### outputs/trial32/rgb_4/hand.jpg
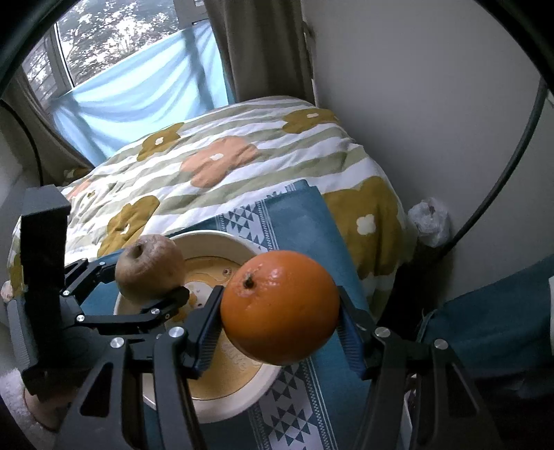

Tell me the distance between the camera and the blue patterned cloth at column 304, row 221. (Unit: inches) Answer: About 9.9 inches from the camera.
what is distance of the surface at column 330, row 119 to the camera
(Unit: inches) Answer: I'd estimate 28.7 inches.
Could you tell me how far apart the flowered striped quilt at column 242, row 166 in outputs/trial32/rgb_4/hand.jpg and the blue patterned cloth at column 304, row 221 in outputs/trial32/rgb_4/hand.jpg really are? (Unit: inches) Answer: It comes to 18.9 inches.
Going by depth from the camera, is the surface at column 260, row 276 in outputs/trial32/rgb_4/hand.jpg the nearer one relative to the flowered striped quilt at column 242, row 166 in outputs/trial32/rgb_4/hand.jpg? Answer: Yes
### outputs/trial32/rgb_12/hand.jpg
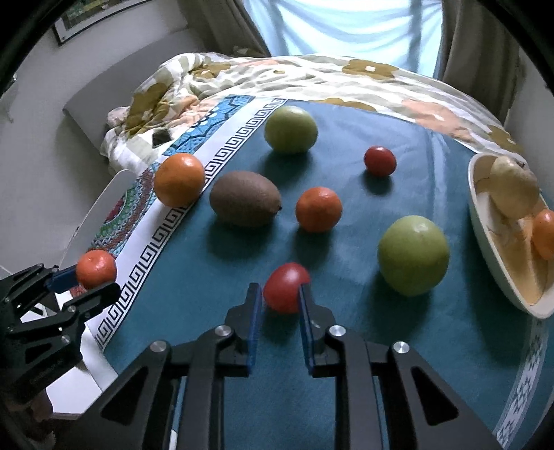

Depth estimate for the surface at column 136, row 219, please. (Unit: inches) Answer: 8.6 inches or so.
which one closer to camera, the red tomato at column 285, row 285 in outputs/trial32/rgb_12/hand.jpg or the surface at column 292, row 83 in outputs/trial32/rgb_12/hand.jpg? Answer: The red tomato at column 285, row 285 in outputs/trial32/rgb_12/hand.jpg is in front.
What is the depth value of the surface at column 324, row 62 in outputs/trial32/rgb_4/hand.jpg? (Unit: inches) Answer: Depth: 31.7 inches.
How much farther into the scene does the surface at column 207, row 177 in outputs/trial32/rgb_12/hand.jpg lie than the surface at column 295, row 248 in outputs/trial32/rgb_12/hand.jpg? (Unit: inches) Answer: About 2.4 inches.
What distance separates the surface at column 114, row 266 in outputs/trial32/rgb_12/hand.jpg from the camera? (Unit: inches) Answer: Depth: 5.2 inches.
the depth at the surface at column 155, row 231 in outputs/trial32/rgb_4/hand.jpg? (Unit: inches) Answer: The depth is 21.1 inches.
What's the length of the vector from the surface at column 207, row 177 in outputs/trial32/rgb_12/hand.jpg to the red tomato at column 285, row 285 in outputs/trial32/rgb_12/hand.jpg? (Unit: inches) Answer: They're about 6.6 inches apart.
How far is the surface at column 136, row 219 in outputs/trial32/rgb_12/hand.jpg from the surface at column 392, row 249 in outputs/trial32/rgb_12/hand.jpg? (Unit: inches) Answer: I'd say 10.5 inches.
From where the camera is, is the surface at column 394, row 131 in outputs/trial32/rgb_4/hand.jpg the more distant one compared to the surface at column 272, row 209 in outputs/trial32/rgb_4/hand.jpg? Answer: Yes
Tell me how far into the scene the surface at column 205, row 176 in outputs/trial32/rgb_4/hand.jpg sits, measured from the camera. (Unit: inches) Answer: About 25.6 inches.
